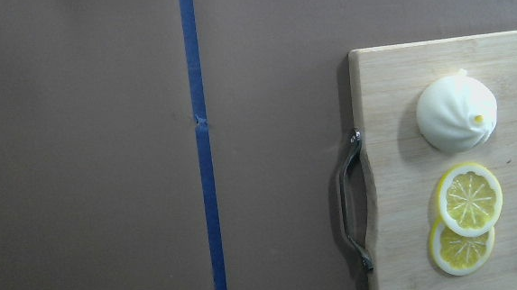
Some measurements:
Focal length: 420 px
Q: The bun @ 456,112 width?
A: Approx. 6.0 cm
